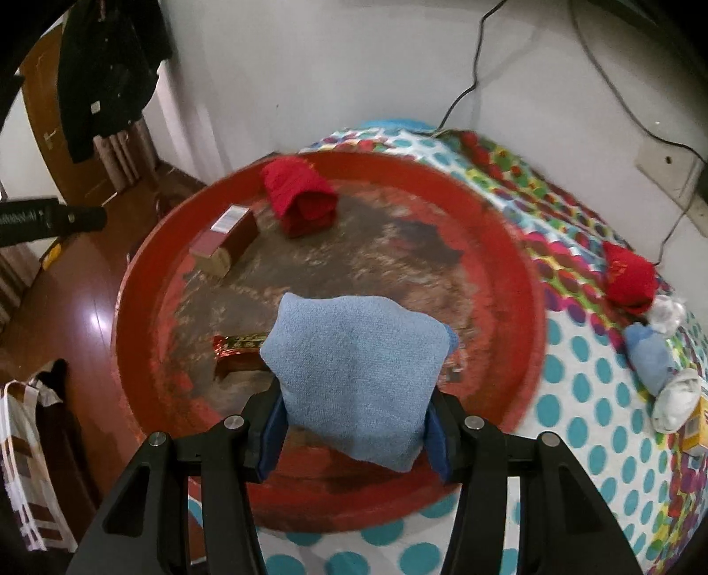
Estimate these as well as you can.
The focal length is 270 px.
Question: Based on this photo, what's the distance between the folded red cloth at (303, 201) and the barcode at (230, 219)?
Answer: approx 6.8 cm

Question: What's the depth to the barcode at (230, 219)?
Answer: I'd say 21.3 cm.

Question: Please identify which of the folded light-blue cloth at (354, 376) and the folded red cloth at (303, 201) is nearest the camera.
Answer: Closer: the folded light-blue cloth

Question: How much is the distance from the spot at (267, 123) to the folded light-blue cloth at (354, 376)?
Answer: I get 77.6 cm.

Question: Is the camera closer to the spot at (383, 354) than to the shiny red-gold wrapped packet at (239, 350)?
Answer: Yes.

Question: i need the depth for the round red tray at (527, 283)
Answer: Estimated at 16.2 cm.

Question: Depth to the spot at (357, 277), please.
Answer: Roughly 20.9 cm from the viewpoint.

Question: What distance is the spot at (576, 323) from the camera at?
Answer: 17.9 cm, roughly.

